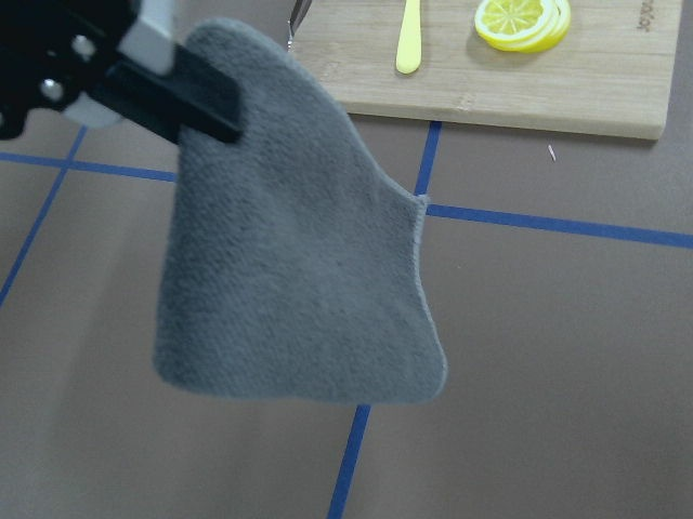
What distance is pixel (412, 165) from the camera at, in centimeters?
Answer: Approx. 42.1 cm
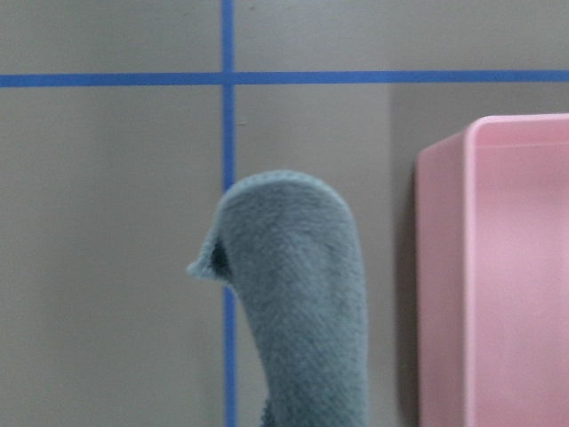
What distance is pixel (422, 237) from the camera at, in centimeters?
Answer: Approx. 34.7 cm
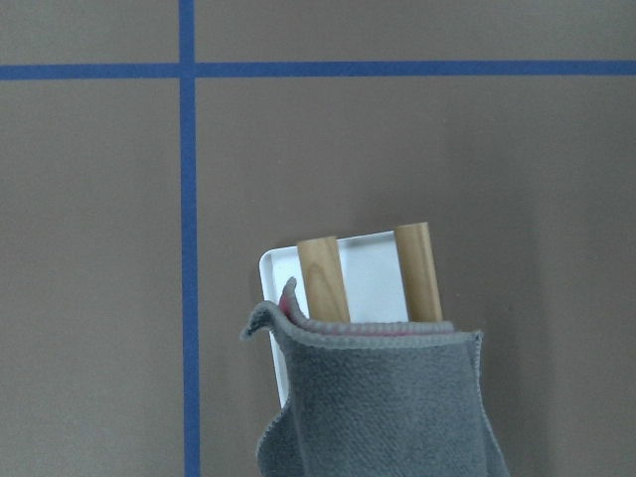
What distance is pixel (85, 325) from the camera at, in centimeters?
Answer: Approx. 29.5 cm
